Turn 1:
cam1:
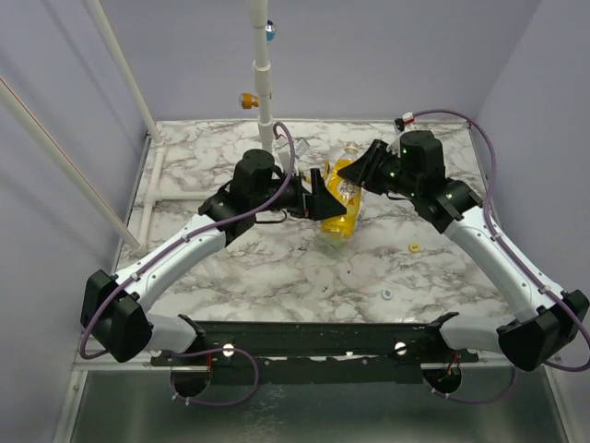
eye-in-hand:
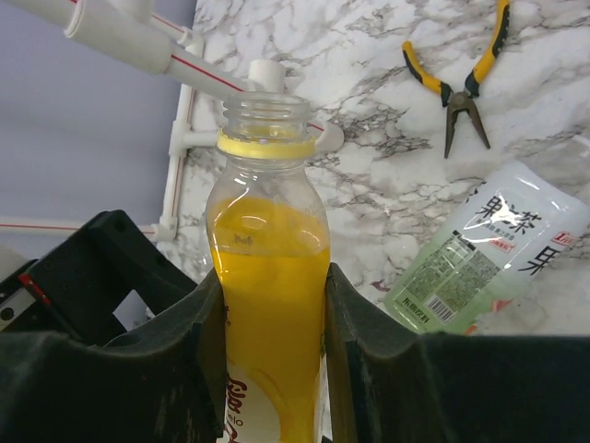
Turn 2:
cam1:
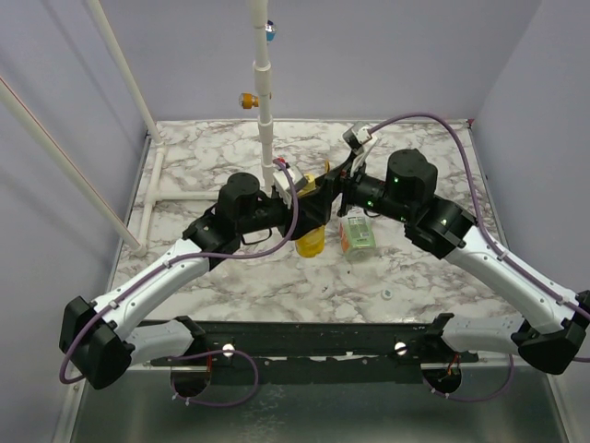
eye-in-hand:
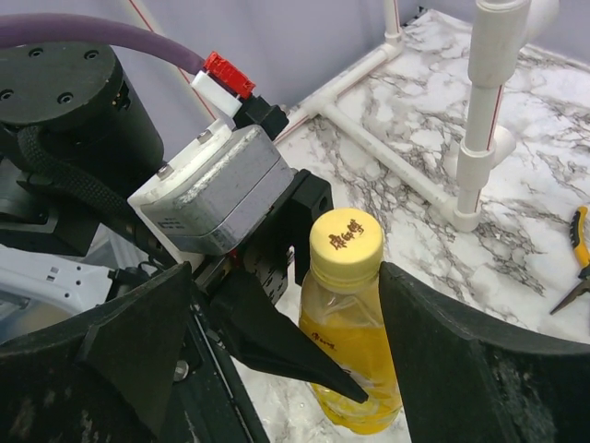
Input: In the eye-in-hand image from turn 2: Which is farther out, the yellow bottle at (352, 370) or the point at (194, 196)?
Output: The yellow bottle at (352, 370).
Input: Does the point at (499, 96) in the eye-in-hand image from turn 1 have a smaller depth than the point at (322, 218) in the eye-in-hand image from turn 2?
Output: No.
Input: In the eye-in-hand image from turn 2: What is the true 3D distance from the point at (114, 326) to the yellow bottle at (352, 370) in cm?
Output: Approx. 14.3 centimeters.
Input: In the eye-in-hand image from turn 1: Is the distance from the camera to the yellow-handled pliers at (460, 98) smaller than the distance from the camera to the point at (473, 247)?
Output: No.
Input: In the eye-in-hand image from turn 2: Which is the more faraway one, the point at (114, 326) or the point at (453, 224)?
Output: The point at (453, 224).
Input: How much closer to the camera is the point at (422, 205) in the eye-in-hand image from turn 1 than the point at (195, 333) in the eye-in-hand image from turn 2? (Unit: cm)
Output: 13.7 centimeters.
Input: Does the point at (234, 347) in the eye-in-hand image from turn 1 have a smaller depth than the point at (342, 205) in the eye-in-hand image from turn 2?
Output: Yes.
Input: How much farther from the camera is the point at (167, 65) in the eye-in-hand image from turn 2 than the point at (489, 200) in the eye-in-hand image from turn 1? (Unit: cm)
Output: 31.4 centimeters.
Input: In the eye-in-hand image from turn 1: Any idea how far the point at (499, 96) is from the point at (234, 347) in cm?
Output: Approx. 37.4 centimeters.
